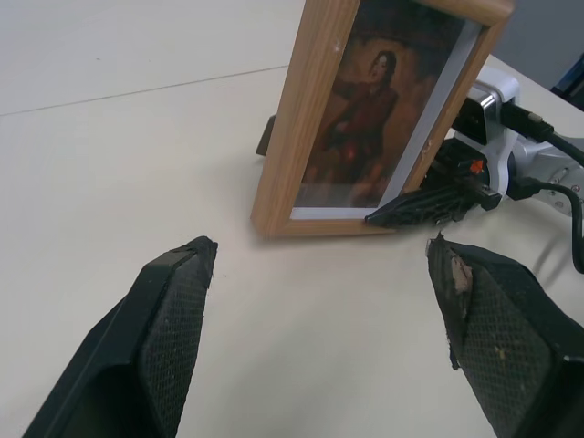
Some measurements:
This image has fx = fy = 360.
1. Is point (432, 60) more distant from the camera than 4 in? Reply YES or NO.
YES
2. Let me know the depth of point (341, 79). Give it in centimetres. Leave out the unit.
18.1
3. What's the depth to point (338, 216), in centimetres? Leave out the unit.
24.4
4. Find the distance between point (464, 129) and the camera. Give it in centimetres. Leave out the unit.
25.6
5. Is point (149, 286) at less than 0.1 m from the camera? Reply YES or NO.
YES
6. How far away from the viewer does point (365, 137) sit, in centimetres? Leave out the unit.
21.7
